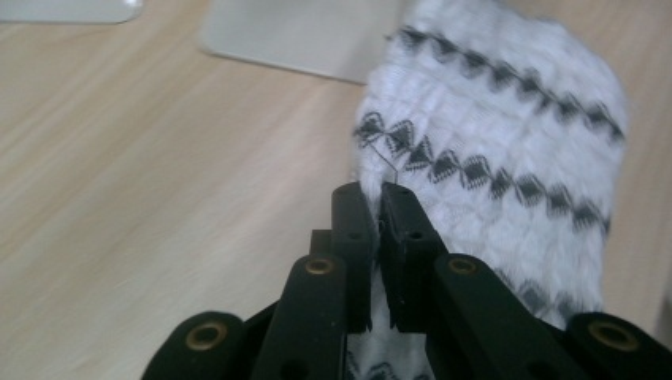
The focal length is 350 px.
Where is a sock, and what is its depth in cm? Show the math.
Pixel: (492, 159)
Edge pixels: (382, 64), (610, 210)
Span in pixels = sqrt((610 - 382)^2 + (210 - 64)^2) = 271 px
Actual span: about 9.6 cm
Distance = focal length * actual span / span in pixels = 350 * 9.6 / 271 = 12.4 cm
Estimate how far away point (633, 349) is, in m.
0.052
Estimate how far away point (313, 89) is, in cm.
14.5
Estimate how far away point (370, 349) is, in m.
0.090
